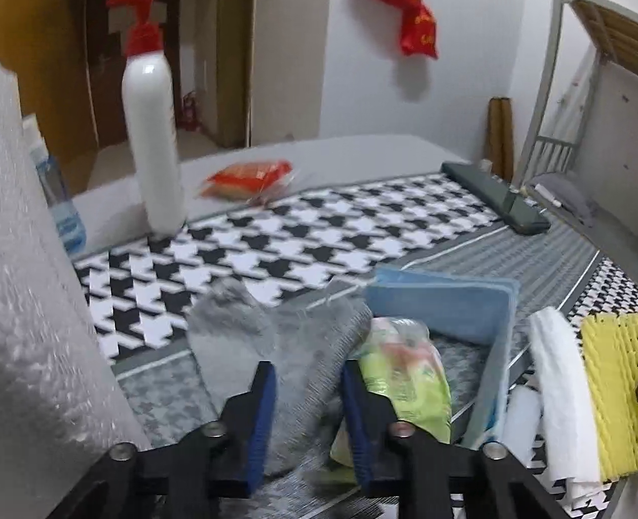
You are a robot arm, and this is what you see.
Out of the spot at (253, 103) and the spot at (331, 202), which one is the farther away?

the spot at (253, 103)

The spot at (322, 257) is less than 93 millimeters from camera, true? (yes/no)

no

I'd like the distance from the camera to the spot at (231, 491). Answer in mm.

57 millimeters

